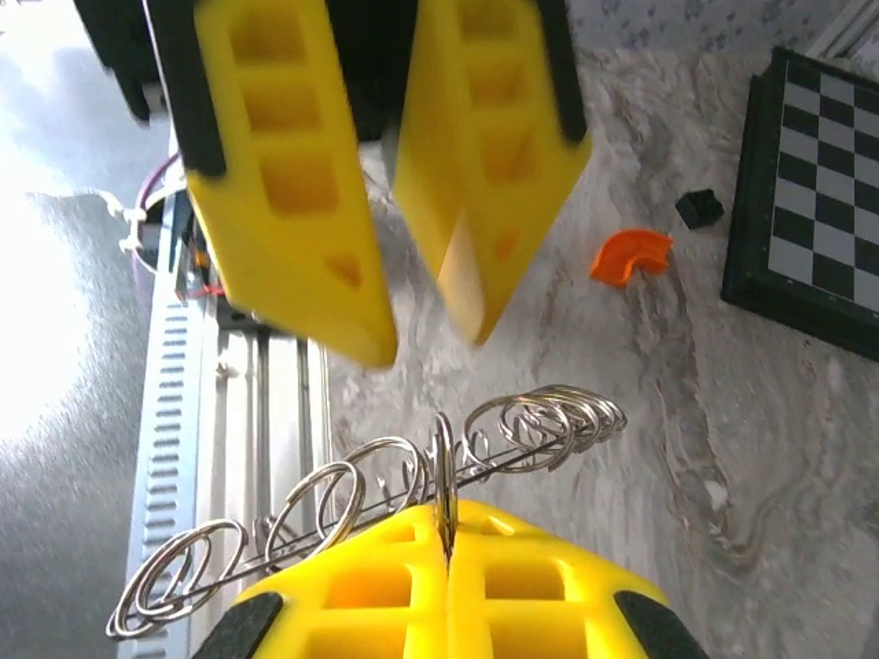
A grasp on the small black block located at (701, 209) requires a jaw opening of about 3.6cm.
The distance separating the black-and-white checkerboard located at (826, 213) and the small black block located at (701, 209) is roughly 11.7cm.
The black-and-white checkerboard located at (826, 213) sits 51.3cm from the camera.
